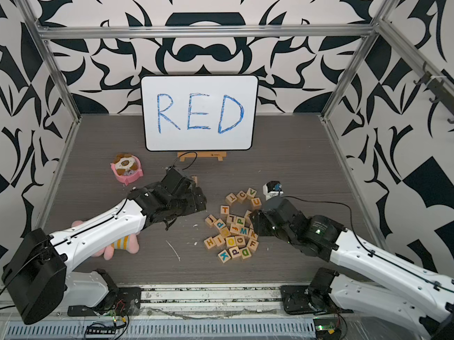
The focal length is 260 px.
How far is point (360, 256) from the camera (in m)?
0.499
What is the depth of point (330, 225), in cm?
55.9
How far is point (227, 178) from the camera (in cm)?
102.2
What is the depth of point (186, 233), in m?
0.884
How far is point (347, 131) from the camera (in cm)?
112.2
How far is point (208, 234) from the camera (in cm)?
88.2
